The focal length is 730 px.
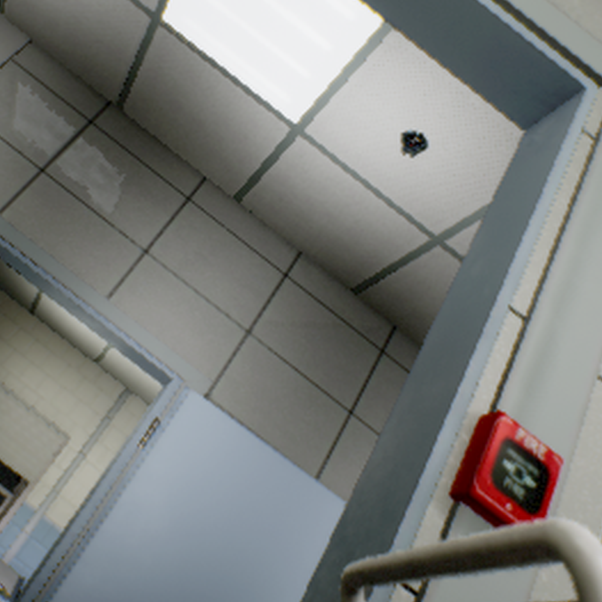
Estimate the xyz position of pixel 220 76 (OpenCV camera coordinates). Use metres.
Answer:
(-0.45, -1.27, 3.95)

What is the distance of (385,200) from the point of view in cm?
416

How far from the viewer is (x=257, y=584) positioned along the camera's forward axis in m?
4.06

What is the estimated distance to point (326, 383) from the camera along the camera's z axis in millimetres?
4775

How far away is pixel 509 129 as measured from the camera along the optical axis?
132 inches

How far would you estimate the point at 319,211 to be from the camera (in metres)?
4.51

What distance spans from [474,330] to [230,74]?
3014 millimetres

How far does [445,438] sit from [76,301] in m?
3.39

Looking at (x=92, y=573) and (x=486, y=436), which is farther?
(x=92, y=573)

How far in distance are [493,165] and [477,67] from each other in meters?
1.95

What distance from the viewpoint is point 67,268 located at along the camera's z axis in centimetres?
421

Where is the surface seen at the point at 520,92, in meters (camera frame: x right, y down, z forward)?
(0.50, -0.49, 1.69)

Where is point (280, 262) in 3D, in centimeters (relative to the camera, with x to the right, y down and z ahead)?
(-15, -29, 488)

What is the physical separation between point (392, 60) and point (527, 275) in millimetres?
2251

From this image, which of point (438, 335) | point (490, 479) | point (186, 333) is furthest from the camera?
point (186, 333)

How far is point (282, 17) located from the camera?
342 cm

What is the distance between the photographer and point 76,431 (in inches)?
349

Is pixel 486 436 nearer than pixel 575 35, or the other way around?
pixel 486 436

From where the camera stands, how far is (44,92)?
4480 millimetres

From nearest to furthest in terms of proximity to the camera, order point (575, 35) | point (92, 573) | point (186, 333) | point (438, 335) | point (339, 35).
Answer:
point (438, 335) → point (575, 35) → point (339, 35) → point (92, 573) → point (186, 333)

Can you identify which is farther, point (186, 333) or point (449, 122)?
point (186, 333)

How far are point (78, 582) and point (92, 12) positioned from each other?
3.07 metres

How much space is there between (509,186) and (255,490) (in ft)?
9.77
